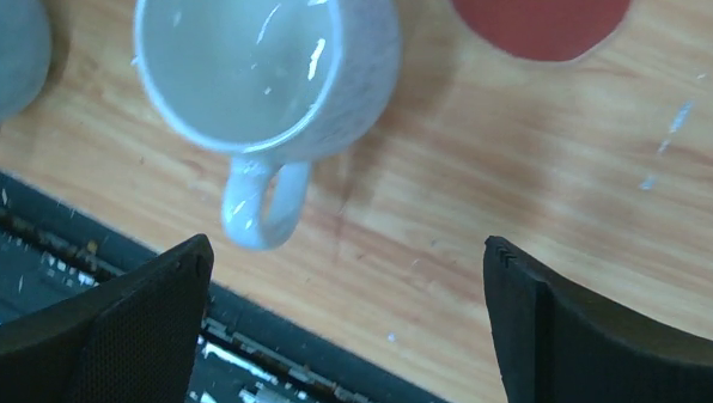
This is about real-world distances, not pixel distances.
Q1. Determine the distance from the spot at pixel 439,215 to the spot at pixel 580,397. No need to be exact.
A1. Approximately 0.18 m.

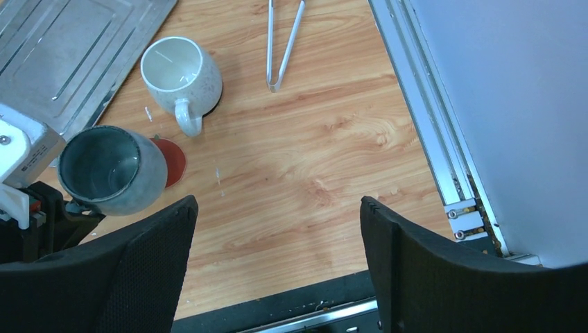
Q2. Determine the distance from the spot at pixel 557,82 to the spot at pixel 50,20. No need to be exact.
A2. Approximately 0.70 m.

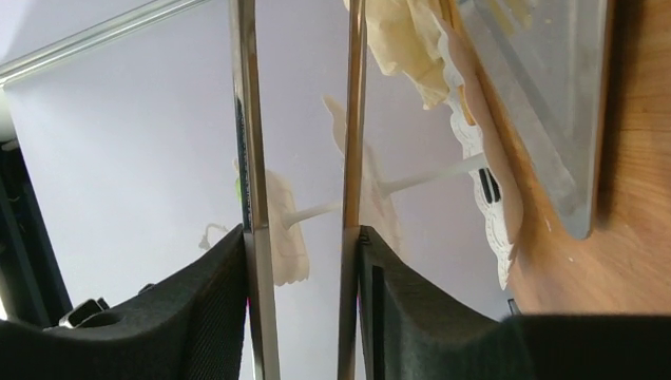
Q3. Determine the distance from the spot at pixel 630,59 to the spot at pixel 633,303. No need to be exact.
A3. Approximately 0.11 m.

